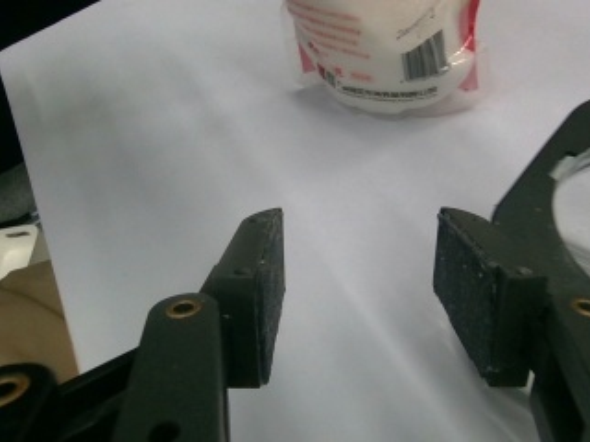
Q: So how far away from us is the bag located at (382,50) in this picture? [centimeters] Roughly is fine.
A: ~18 centimeters
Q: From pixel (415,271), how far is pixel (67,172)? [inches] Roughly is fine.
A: ~10 inches
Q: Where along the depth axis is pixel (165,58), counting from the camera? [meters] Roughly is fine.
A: ~0.34 meters
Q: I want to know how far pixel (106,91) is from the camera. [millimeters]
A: ~334 millimeters
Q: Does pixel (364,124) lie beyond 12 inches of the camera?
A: No
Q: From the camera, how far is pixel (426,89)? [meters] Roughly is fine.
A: ~0.20 meters
